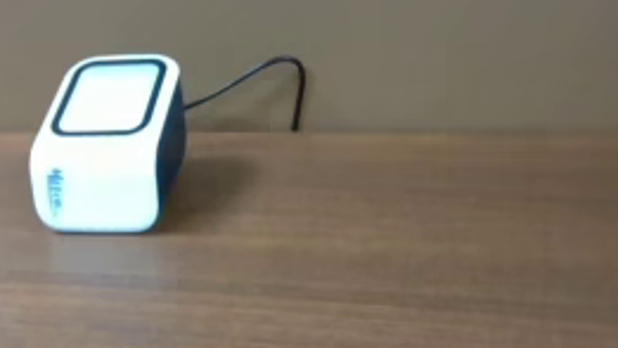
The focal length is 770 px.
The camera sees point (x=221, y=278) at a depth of 46 centimeters.
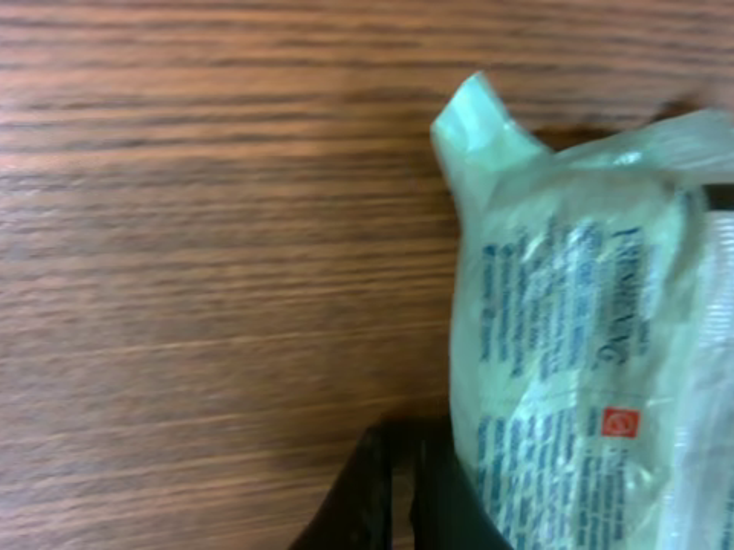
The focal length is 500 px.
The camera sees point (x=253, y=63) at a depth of 8 centimeters.
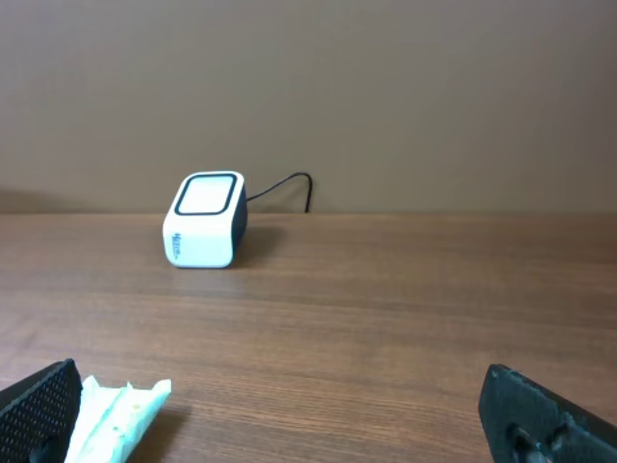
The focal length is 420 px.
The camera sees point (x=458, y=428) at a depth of 29 centimeters.
